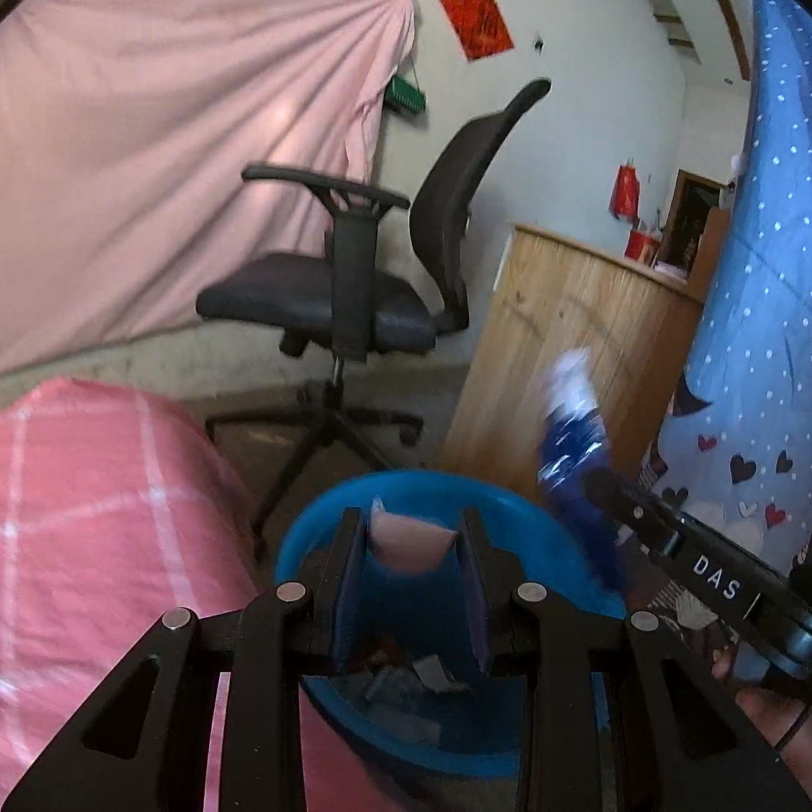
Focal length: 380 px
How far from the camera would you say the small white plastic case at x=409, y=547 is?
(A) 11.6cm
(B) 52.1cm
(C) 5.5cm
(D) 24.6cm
A

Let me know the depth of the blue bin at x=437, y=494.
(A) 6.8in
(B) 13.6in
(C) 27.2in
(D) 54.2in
B

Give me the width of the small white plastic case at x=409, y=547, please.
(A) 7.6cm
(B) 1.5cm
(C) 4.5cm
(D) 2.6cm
D

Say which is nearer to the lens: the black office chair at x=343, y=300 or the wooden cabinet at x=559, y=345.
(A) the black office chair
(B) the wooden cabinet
A

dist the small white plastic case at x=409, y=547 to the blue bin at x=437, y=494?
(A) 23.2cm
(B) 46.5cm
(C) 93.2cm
A

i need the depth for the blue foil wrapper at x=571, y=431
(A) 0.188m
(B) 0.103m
A

